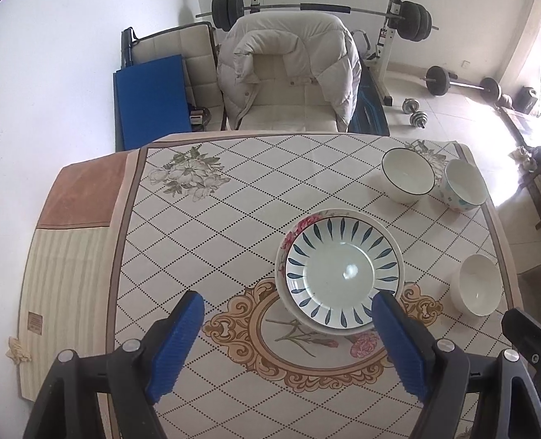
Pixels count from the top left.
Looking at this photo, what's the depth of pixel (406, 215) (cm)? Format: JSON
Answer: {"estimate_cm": 44.8}
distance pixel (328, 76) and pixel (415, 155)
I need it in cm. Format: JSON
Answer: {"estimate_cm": 61.5}
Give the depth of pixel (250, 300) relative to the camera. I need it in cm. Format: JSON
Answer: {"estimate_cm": 40.0}
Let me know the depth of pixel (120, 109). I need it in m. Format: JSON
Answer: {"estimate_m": 0.852}
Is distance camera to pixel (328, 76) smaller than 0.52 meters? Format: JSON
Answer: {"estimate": false}
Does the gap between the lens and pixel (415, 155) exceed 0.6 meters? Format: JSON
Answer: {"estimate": false}
